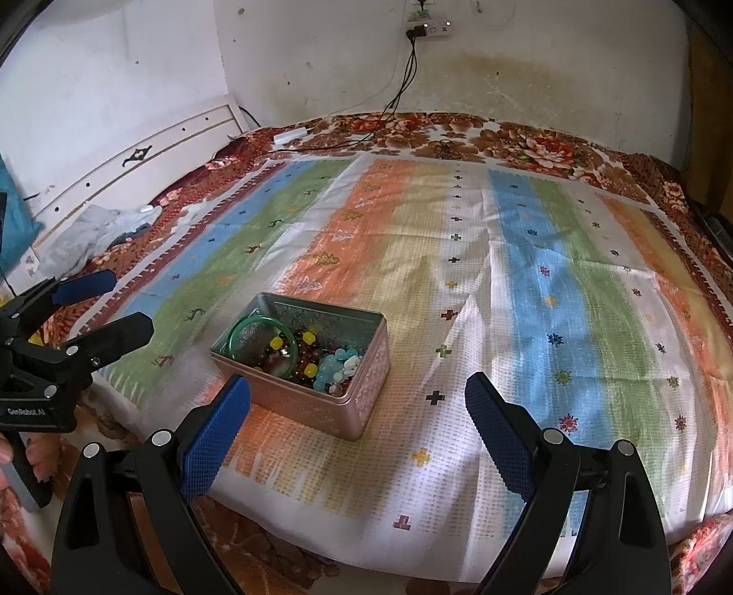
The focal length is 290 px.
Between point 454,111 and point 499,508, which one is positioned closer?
point 499,508

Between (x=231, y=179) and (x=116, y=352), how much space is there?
0.880m

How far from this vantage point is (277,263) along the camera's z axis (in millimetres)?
432

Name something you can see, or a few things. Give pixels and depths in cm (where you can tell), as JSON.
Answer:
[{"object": "white headboard", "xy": [129, 154]}, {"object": "striped cloth", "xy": [528, 277], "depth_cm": 35.8}, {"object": "open metal tin", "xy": [368, 394], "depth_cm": 22.8}, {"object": "green bangle", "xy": [249, 321]}]

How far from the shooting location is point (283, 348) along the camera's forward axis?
0.296 metres

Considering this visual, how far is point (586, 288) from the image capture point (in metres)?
0.331

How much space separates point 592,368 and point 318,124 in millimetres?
1234

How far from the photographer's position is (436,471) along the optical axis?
19.1 centimetres

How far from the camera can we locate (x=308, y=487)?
0.192m

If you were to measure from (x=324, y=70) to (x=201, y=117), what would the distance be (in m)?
0.576

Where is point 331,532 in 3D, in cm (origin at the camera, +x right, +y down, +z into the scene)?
(-2.5, 17.3, 16.0)

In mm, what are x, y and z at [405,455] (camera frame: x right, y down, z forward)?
(30, 122, 199)

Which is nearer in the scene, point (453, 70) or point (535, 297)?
point (535, 297)

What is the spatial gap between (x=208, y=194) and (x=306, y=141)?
0.441m

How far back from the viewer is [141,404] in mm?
250

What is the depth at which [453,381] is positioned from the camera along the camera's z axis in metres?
0.247

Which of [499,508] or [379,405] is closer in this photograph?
[499,508]

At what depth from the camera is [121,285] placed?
436 millimetres
